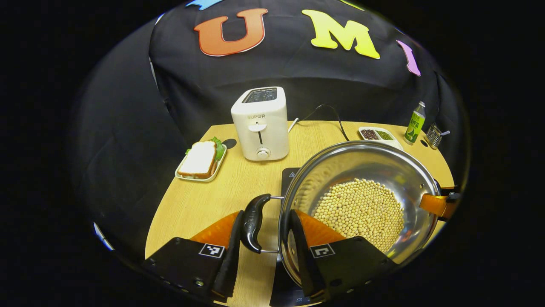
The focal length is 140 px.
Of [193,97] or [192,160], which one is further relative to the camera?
[193,97]

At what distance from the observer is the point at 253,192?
284 millimetres

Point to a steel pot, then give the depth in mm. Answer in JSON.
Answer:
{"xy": [340, 170], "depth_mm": 206}

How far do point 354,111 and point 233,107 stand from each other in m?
0.536

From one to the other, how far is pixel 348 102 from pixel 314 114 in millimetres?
176

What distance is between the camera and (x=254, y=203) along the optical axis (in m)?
0.143

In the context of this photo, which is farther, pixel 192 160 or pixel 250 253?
pixel 192 160

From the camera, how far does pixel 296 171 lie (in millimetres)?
262

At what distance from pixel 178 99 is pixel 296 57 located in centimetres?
56.1

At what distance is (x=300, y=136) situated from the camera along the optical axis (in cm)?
44.0

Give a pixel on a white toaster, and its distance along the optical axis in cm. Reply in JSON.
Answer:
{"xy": [260, 123], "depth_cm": 27.2}

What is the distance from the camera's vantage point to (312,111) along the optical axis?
21.01 inches

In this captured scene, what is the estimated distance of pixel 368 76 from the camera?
38.4 cm

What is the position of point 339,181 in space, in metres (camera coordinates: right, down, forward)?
(0.120, 0.052, 0.213)

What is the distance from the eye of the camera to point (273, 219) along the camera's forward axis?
0.229 m

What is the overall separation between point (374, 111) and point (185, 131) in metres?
0.965

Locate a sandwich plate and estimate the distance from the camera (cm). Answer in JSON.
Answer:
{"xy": [200, 160], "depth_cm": 31.7}

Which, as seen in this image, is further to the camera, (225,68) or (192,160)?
(225,68)

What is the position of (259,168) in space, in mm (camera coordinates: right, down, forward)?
(-30, 38, 341)

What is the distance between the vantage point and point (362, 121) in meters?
0.544
